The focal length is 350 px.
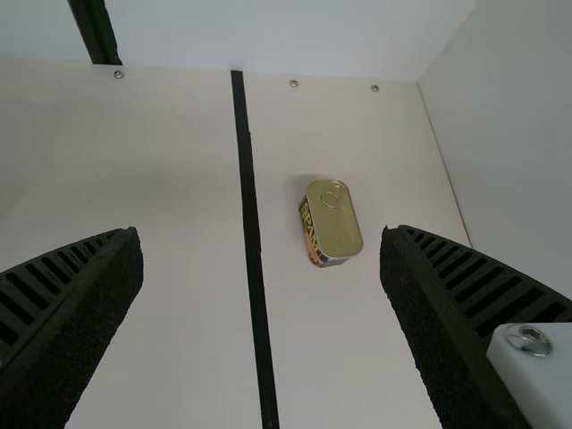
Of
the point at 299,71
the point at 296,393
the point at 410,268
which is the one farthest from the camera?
the point at 299,71

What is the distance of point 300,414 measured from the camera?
368mm

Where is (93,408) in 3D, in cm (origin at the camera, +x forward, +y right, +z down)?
(33.4, -18.6, 18.8)

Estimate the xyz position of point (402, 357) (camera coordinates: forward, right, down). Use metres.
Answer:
(0.415, 0.138, 0.170)

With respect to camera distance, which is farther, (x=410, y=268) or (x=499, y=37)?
(x=499, y=37)

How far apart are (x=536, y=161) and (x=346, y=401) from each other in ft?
1.140

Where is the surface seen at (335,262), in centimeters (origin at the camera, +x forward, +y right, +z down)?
(41.8, 5.8, 5.7)

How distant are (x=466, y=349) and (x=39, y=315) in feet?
0.281

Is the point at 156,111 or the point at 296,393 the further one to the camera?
the point at 156,111

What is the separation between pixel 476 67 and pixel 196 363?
1.707 ft

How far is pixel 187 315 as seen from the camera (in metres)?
0.385

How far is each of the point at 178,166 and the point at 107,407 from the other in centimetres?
27.8

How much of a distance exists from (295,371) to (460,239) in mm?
299

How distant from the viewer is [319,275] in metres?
0.434

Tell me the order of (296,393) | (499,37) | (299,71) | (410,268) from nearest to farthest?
(410,268) < (296,393) < (499,37) < (299,71)

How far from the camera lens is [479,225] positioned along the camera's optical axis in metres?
0.486

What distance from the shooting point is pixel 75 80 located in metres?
0.478

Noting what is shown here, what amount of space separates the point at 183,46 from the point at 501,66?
423 mm

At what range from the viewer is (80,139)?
44.5 centimetres

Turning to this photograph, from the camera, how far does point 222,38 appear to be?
486 mm

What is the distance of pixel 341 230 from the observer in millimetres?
414

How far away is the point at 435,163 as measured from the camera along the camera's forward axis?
54.7cm

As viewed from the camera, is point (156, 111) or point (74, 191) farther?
point (156, 111)
